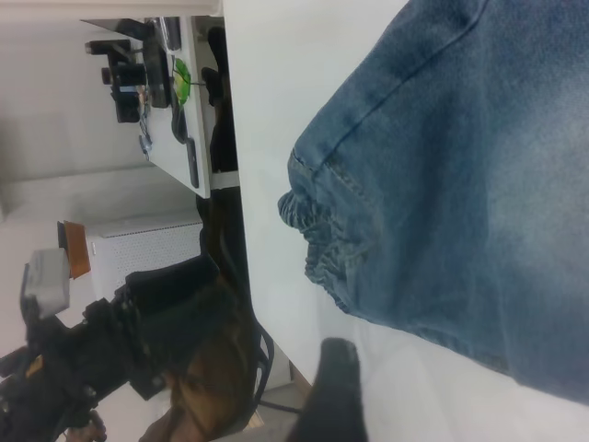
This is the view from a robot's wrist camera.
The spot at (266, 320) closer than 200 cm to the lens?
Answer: yes
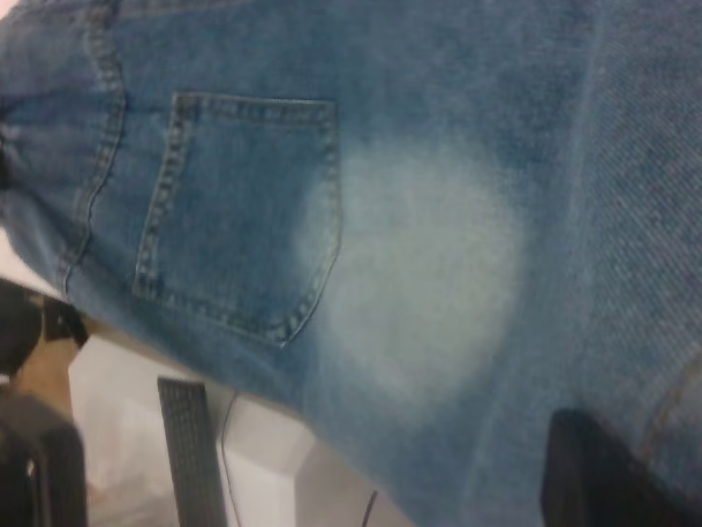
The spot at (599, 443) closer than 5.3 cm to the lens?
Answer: no
